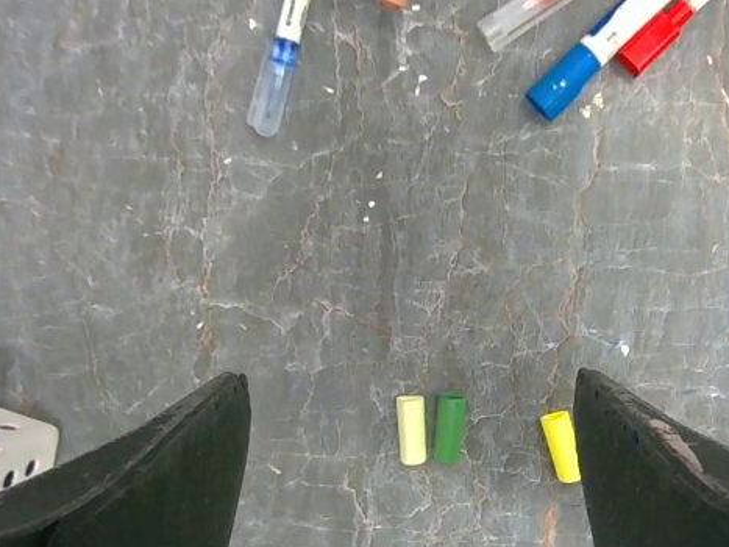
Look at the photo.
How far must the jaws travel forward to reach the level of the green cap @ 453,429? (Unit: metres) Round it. About 0.07 metres.
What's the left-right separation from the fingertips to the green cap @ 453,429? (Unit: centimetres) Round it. 2 centimetres to the right.
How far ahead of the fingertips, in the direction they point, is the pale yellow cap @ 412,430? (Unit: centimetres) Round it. About 7 centimetres.
